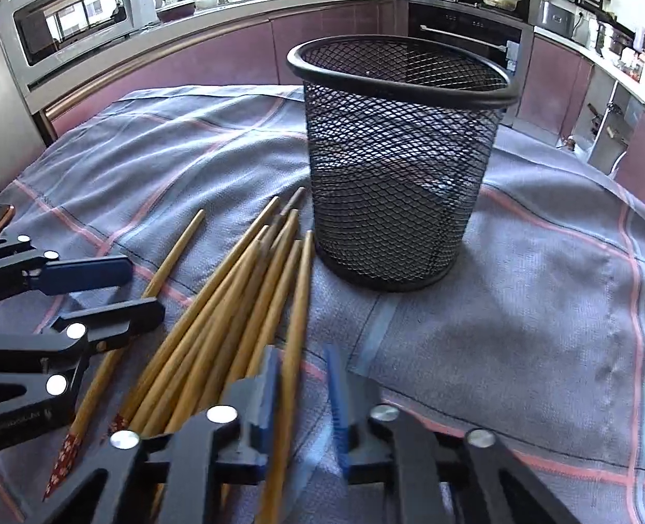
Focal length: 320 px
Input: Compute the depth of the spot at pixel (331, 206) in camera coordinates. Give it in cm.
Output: 13 centimeters
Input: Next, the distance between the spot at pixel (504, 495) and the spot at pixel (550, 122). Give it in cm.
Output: 243 centimeters
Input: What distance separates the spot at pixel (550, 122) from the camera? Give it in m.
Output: 1.62 meters
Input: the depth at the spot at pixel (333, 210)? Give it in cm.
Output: 13 centimeters
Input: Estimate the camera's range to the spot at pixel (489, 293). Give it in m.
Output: 0.14 meters
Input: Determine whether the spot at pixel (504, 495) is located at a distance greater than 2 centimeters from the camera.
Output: yes
